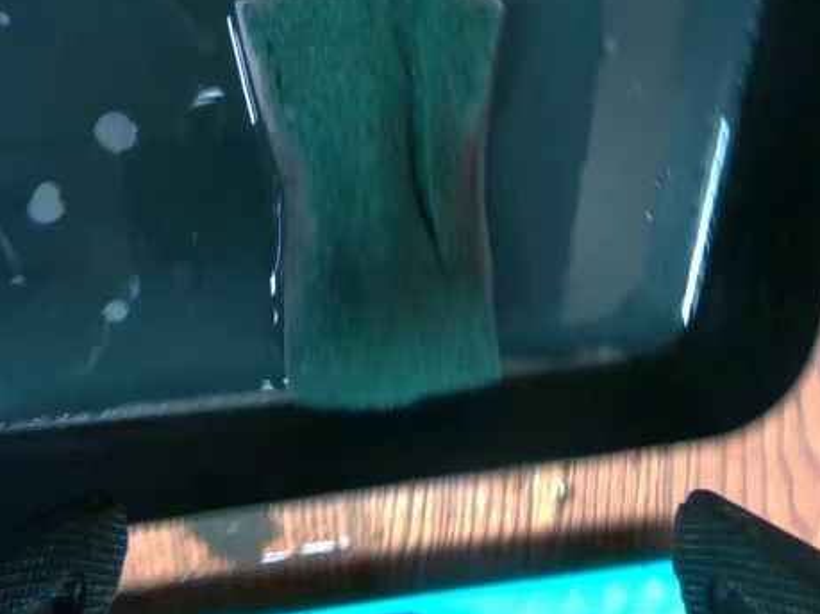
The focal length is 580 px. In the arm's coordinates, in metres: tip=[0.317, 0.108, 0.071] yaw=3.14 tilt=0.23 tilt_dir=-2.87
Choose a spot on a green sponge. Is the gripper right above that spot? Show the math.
Green sponge: at (368, 58)
Going straight down, the gripper lands at: (348, 365)
Offset right in the image ≈ 0.005 m
Offset up in the image ≈ 0.070 m
Image right, in the arm's axes = (cos(yaw), sin(yaw)) = (cos(3.14), sin(3.14)) = (-1.000, 0.002)
Image up, in the arm's axes = (-sin(yaw), cos(yaw)) = (-0.002, -1.000)
Move = offset right * image right + offset up * image up = 0.005 * (-1.000, 0.002) + 0.070 * (-0.002, -1.000) = (-0.005, -0.070) m
New position = tip + move = (0.317, 0.108) + (-0.005, -0.070) = (0.312, 0.038) m
Length of the move = sqrt((-0.005)^2 + (-0.070)^2) = 0.070 m
Lined up (within 0.02 m)? 0.070 >= 0.02, so no
